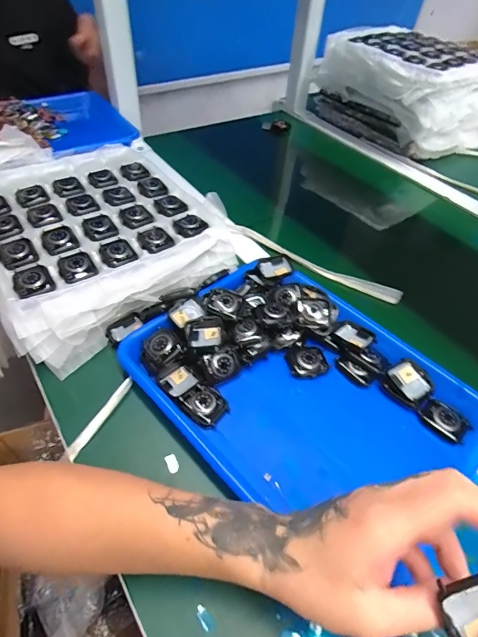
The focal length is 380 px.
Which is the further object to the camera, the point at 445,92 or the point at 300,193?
the point at 300,193

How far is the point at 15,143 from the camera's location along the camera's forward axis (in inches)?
23.01

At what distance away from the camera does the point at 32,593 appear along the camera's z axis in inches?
31.69

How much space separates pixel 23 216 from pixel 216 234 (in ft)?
0.838

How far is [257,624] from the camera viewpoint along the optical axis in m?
0.284

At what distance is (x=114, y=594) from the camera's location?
0.834m

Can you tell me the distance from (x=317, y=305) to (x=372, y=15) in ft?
4.865

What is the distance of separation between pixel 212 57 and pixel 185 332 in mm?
1219

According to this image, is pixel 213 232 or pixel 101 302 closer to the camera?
pixel 101 302

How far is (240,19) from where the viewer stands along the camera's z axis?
3.835ft

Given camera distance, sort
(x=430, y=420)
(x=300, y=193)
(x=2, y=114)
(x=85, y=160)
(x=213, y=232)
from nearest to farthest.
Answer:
(x=430, y=420) < (x=213, y=232) < (x=85, y=160) < (x=2, y=114) < (x=300, y=193)

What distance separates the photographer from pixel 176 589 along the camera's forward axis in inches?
11.50

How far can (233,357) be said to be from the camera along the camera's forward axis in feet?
1.369

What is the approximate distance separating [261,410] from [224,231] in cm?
23.2

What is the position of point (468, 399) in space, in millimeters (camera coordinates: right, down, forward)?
(234, 82, 390)

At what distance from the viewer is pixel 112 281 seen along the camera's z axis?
16.73 inches

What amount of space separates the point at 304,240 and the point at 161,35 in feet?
2.317

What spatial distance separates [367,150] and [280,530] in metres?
0.833

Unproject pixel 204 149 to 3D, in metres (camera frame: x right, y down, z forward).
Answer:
(-0.089, -0.437, 0.993)

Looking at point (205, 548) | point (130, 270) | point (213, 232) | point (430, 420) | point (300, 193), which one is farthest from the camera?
point (300, 193)

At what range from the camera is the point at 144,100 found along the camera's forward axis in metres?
1.283

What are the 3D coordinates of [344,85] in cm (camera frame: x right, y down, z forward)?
(22.1, -49.0, 80.6)
